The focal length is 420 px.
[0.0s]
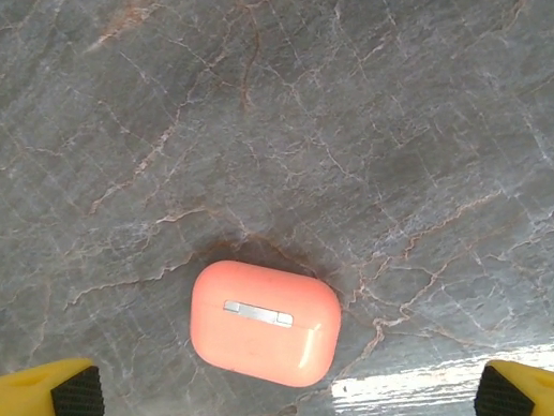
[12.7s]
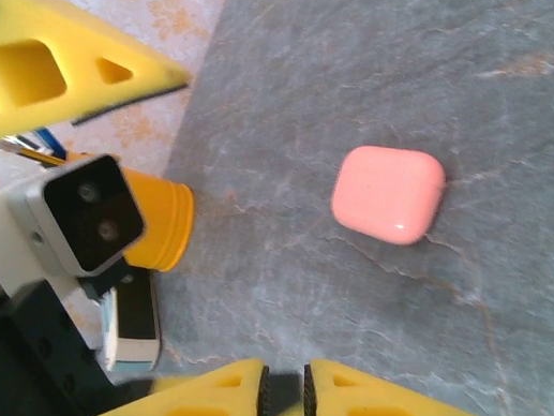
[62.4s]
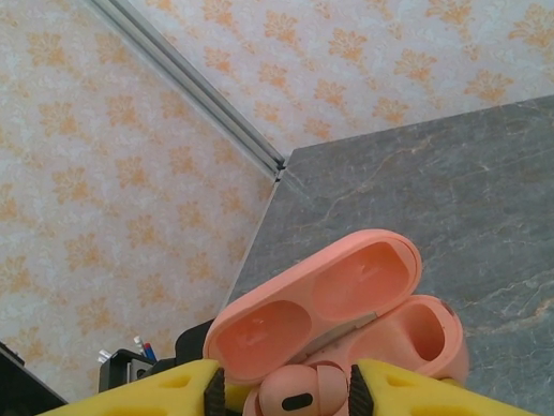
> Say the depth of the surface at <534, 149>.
Maybe 47.5 cm.
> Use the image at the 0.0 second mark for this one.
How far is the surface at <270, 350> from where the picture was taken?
About 15.7 cm from the camera.
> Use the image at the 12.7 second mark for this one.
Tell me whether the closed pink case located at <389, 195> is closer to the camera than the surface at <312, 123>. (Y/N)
Y
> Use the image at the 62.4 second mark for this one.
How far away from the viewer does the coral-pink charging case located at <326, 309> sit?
The camera is 10.9 cm from the coral-pink charging case located at <326, 309>.
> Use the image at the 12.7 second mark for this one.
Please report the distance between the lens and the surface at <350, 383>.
It's 7.6 cm away.
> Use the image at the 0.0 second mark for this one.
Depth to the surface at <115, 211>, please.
About 19.0 cm.
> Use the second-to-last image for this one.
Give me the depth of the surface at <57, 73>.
The depth is 8.4 cm.
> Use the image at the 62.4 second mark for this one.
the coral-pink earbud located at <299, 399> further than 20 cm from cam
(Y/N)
N
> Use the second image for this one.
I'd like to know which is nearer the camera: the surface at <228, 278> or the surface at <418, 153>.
The surface at <418, 153> is the nearer one.
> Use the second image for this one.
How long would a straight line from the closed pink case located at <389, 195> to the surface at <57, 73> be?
approx 14.8 cm
